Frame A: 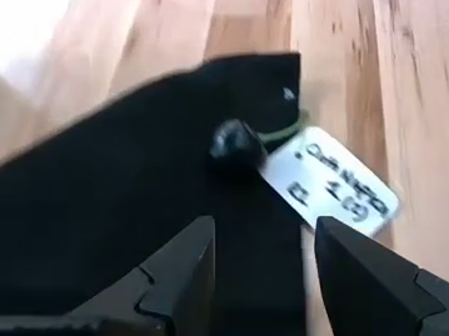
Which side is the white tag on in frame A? Right
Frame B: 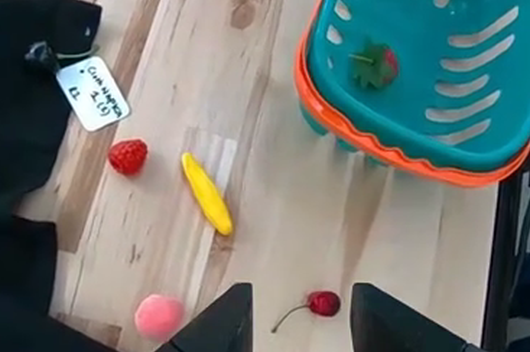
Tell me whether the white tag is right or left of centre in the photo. Left
